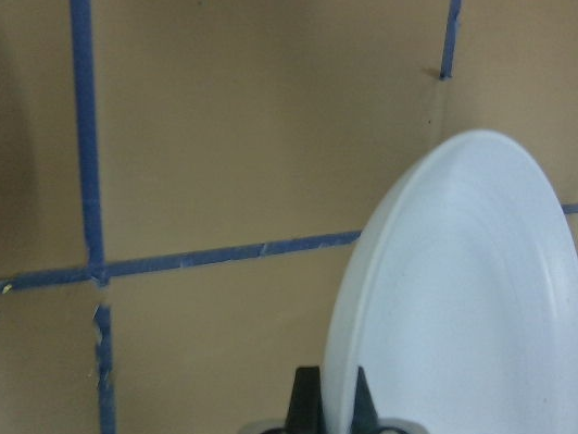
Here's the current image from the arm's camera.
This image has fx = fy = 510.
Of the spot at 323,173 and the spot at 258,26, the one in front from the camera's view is the spot at 258,26.
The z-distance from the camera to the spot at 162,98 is 29.8 cm.
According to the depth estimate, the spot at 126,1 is 27.2 cm from the camera.
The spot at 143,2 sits 27.6 cm from the camera.
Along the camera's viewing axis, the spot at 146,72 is 28.9 cm out.
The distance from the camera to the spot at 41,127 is 27.5 cm.
